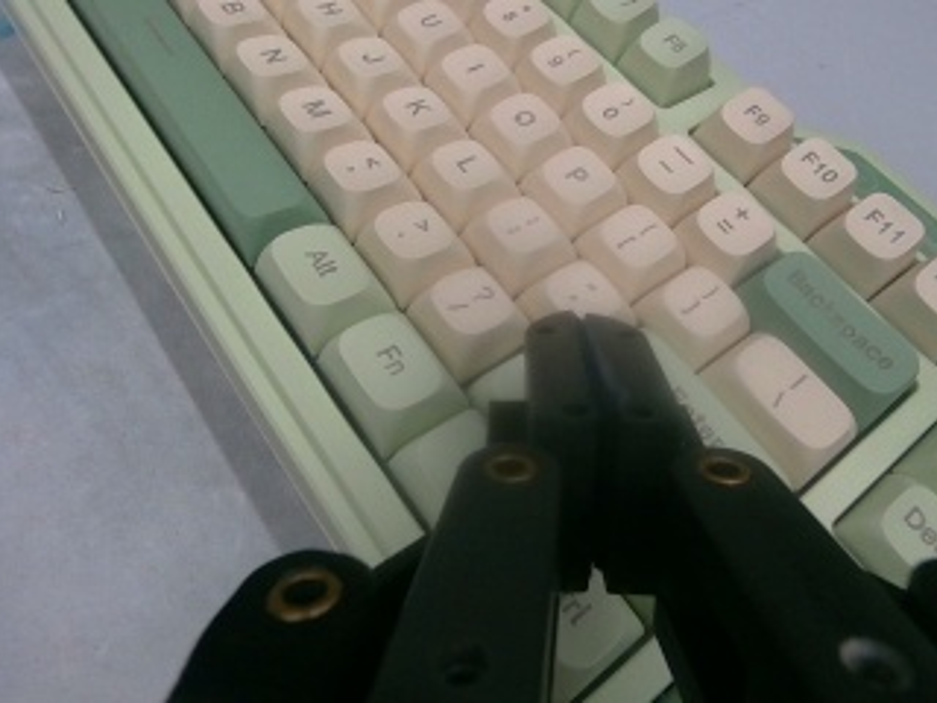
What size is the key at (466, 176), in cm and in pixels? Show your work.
Real span ≈ 1.6 cm
Edges: (435, 202), (492, 156)
Apparent span = sqrt((492 - 435)^2 + (202 - 156)^2) = 73 px
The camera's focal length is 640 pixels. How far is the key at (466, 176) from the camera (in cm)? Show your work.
Distance from the camera = focal length * real span / apparent span = 640 * 1.6 / 73 = 14.0 cm
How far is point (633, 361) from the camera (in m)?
0.087
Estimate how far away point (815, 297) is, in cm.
12.6
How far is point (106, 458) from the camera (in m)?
0.118
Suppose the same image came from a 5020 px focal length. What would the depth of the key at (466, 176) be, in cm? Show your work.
Distance from the camera = focal length * real span / apparent span = 5020 * 1.6 / 73 = 110.0 cm
